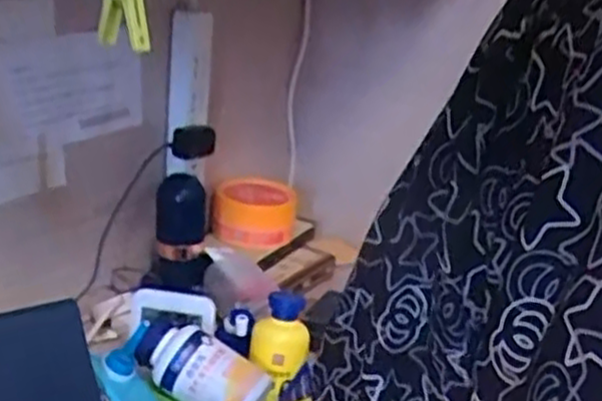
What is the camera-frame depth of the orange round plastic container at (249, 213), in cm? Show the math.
Opposite edges: (212, 213), (296, 213)
Actual size parallel to the image plane ≈ 11.7 cm
Apparent size = 296 - 212 = 84 px
Focal length ≈ 760 px
Depth = focal length · actual size / apparent size = 760 · 11.7 / 84 = 105.9 cm
